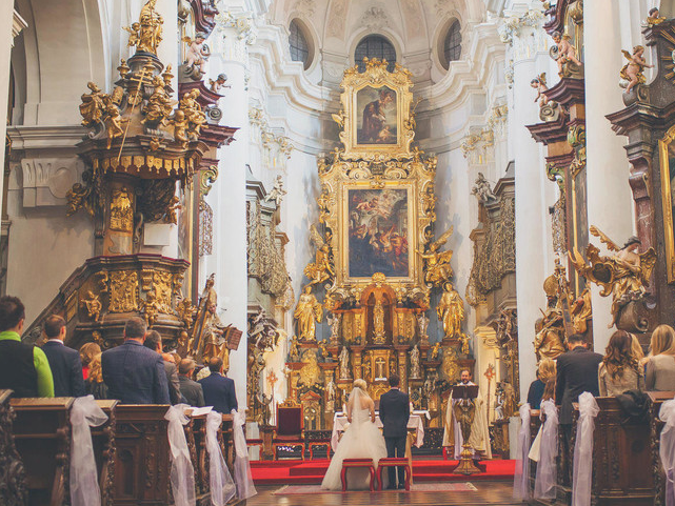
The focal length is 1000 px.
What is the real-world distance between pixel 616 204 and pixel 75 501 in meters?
7.61

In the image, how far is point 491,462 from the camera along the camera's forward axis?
658 inches

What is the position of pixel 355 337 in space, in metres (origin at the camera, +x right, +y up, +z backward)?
(0.47, -2.21, -26.25)

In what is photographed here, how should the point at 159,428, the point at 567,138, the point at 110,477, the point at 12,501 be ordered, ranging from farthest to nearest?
the point at 567,138 → the point at 159,428 → the point at 110,477 → the point at 12,501

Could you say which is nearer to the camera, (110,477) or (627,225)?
(110,477)

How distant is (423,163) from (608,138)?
16990mm

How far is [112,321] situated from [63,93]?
124 inches

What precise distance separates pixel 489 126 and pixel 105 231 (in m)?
14.9

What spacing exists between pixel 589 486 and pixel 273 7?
22239 mm

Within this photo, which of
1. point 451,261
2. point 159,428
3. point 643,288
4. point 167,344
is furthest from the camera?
point 451,261

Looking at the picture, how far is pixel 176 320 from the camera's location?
11022 mm

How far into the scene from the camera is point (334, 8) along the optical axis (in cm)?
2946

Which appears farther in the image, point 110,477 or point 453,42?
point 453,42

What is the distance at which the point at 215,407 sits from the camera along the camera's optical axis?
10.0 m

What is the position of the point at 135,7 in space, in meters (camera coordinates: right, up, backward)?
(-2.51, 3.05, -12.61)

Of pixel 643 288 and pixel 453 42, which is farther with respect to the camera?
pixel 453 42

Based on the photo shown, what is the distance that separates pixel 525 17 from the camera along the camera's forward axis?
18.6 m

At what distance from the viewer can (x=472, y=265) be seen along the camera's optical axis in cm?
2552

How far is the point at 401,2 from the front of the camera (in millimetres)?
29502

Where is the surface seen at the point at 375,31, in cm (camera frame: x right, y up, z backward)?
(114, 663, -2991)

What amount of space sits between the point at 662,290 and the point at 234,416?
427 centimetres

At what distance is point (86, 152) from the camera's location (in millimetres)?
11053

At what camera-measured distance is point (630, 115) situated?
9643mm
